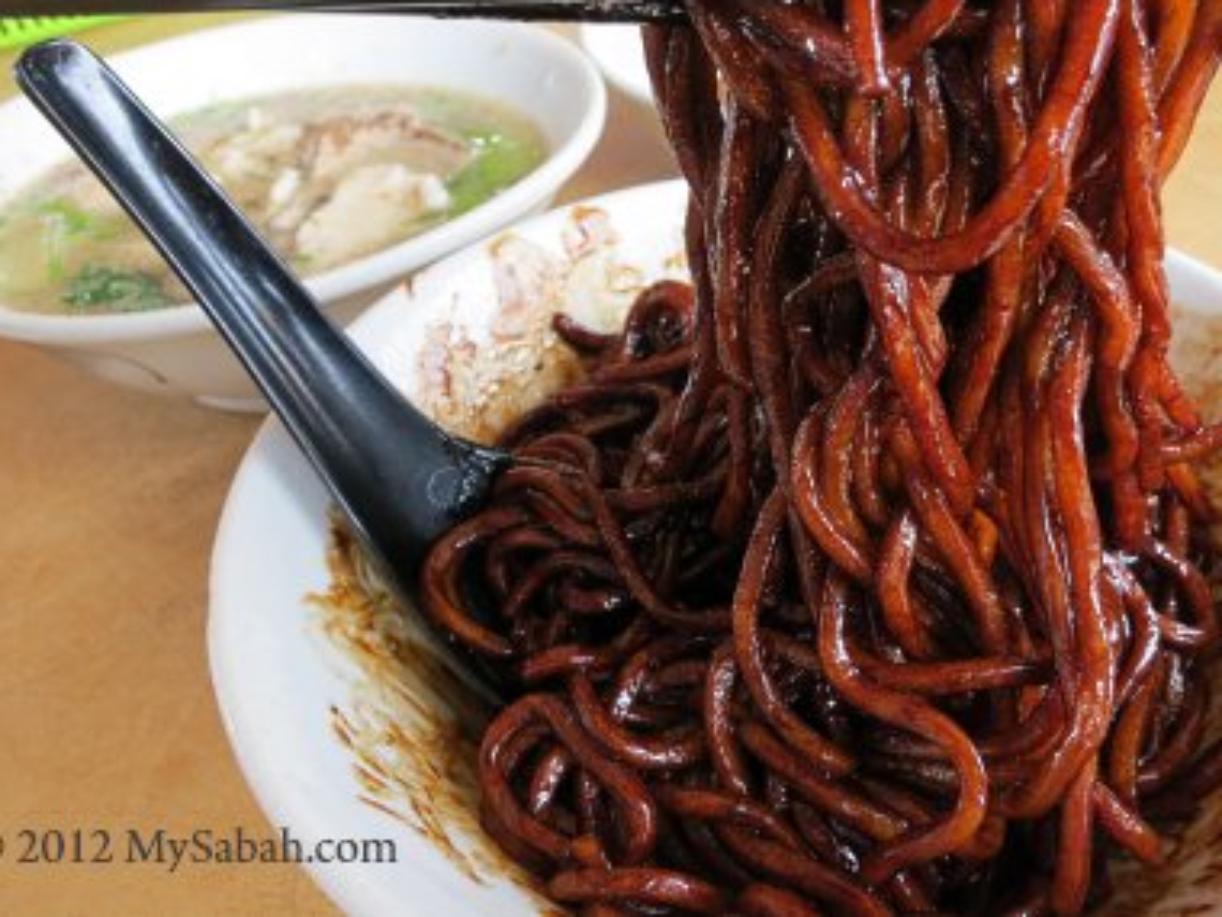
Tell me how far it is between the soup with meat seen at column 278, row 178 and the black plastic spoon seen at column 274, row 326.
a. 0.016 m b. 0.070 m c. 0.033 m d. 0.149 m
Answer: d
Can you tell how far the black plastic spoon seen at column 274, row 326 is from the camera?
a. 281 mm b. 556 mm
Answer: a
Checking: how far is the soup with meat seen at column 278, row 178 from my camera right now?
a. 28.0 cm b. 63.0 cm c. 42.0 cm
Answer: c
